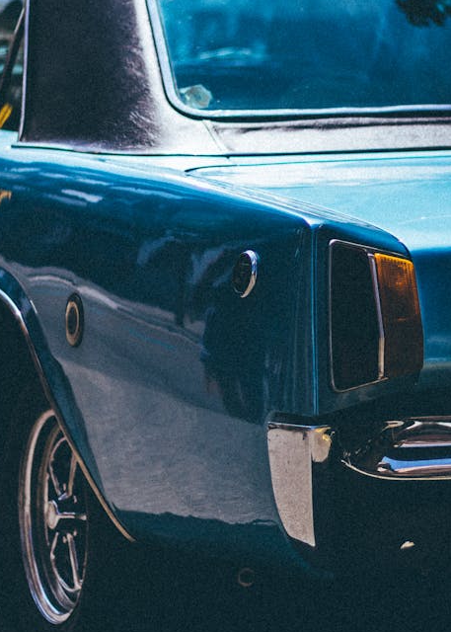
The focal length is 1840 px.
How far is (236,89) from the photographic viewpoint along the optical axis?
4.04 metres

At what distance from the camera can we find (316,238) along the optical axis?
10.2 ft

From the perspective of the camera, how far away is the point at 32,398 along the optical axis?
13.4ft

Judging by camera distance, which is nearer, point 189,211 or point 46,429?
point 189,211

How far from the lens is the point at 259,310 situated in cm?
318

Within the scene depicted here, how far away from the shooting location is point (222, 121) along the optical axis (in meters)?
3.91

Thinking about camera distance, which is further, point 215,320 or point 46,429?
point 46,429

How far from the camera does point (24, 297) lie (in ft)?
12.9

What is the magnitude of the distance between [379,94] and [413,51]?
6.4 inches

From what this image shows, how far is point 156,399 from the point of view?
3.46 metres

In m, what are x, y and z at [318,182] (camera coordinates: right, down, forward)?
(0.17, -0.25, 3.45)

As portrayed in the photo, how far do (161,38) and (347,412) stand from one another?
50.4 inches

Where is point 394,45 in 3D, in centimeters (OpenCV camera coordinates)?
(39, -62, 422)

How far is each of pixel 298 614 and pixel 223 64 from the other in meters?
1.43

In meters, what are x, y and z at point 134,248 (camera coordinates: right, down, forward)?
(-0.17, -0.13, 3.51)

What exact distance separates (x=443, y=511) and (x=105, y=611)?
1.02 m

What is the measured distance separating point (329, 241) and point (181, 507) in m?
0.67

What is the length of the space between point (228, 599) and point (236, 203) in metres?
1.65

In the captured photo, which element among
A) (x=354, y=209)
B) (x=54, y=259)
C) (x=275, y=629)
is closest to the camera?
(x=354, y=209)

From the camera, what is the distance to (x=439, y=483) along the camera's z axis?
3091 millimetres

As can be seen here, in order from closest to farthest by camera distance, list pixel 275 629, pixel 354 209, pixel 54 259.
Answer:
1. pixel 354 209
2. pixel 54 259
3. pixel 275 629

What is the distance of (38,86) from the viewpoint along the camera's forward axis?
4.25 m

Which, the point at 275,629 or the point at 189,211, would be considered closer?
the point at 189,211
